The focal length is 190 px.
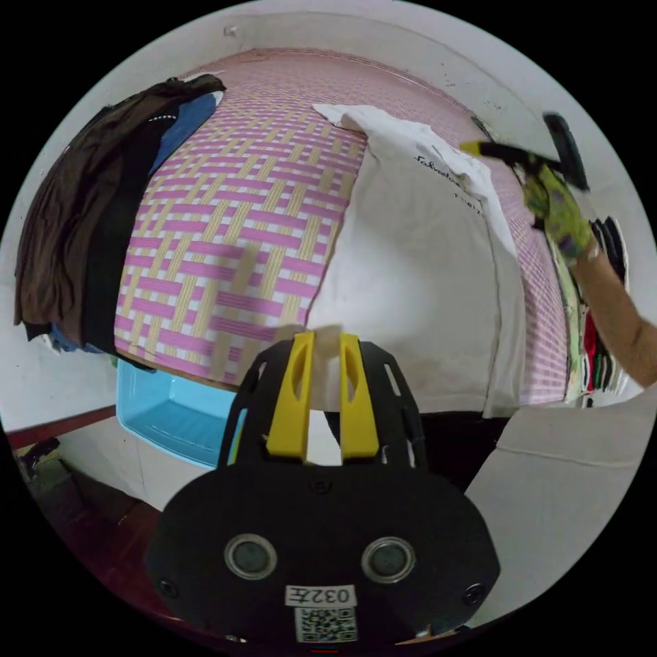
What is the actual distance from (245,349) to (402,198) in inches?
15.42

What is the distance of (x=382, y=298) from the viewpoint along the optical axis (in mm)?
281

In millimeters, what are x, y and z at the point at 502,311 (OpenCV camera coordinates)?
(406, -55, 349)

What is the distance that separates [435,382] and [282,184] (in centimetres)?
42.6

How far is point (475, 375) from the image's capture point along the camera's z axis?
1.037ft

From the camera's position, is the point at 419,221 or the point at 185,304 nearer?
the point at 185,304

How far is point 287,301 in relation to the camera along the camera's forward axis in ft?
0.821

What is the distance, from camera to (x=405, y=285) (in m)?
0.292

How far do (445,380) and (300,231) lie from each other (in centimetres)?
34.1

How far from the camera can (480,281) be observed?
341mm

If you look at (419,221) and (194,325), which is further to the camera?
(419,221)

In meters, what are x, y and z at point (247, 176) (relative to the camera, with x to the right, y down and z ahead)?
(-0.148, -0.278, 0.250)

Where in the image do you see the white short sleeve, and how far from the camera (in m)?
(417, 288), 0.297 m

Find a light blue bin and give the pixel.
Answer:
[171, 418]

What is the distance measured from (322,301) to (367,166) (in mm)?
317

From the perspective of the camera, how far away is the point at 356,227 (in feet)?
0.924

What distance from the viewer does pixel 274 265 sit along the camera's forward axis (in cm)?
24.9

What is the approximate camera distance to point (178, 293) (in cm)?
21.6
